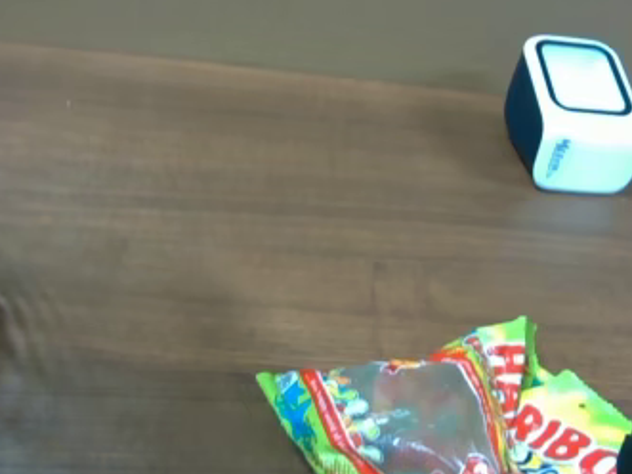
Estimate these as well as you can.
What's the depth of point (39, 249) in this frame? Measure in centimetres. I'd say 39 cm.
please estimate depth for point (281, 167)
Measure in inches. About 19 in.
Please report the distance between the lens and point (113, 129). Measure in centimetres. About 50 cm from the camera.
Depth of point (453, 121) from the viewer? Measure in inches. I'd say 23 in.
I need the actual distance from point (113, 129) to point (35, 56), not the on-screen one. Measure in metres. Around 0.15 m, point to point.
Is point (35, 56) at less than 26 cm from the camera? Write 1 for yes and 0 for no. 0
